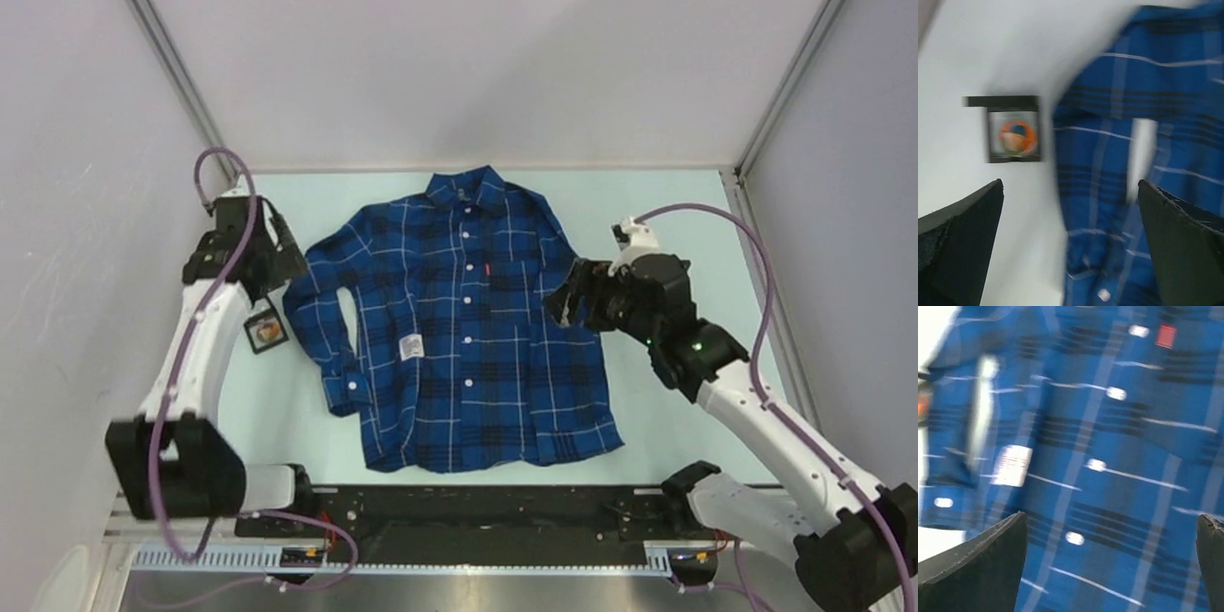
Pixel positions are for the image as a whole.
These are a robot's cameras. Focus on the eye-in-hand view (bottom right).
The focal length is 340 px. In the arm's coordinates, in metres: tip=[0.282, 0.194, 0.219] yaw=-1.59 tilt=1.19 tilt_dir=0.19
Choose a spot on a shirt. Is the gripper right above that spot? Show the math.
Shirt: pixel (1179, 445)
Spot straight below the gripper: (1210, 541)
Error right in the image: about -0.024 m
Error up in the image: about 0.097 m
Image right, in the arm's axes = (cos(yaw), sin(yaw)) = (cos(-1.59), sin(-1.59)) = (-0.019, -1.000)
Image up, in the arm's axes = (-sin(yaw), cos(yaw)) = (1.000, -0.019)
Move = error right * image right + error up * image up = -0.024 * (-0.019, -1.000) + 0.097 * (1.000, -0.019) = (0.097, 0.022) m
Goal = tip + move = (0.282, 0.194) + (0.097, 0.022) = (0.379, 0.216) m
Length of the move = sqrt(0.097^2 + 0.022^2) = 0.099 m
Lined up (within 0.02 m)? 0.099 >= 0.02, so no
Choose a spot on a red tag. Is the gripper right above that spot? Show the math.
Red tag: pixel (1165, 335)
Spot straight below the gripper: (1210, 541)
Error right in the image: about -0.029 m
Error up in the image: about 0.222 m
Image right, in the arm's axes = (cos(yaw), sin(yaw)) = (cos(-1.59), sin(-1.59)) = (-0.019, -1.000)
Image up, in the arm's axes = (-sin(yaw), cos(yaw)) = (1.000, -0.019)
Move = error right * image right + error up * image up = -0.029 * (-0.019, -1.000) + 0.222 * (1.000, -0.019) = (0.223, 0.025) m
Goal = tip + move = (0.282, 0.194) + (0.223, 0.025) = (0.505, 0.219) m
Length of the move = sqrt(0.223^2 + 0.025^2) = 0.224 m
Lined up (within 0.02 m)? 0.224 >= 0.02, so no
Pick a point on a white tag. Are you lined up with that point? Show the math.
White tag: pixel (1011, 464)
Spot straight below the gripper: (1210, 541)
Error right in the image: about -0.211 m
Error up in the image: about 0.094 m
Image right, in the arm's axes = (cos(yaw), sin(yaw)) = (cos(-1.59), sin(-1.59)) = (-0.019, -1.000)
Image up, in the arm's axes = (-sin(yaw), cos(yaw)) = (1.000, -0.019)
Move = error right * image right + error up * image up = -0.211 * (-0.019, -1.000) + 0.094 * (1.000, -0.019) = (0.098, 0.209) m
Goal = tip + move = (0.282, 0.194) + (0.098, 0.209) = (0.380, 0.403) m
Length of the move = sqrt(0.098^2 + 0.209^2) = 0.231 m
Lined up (within 0.02 m)? 0.231 >= 0.02, so no
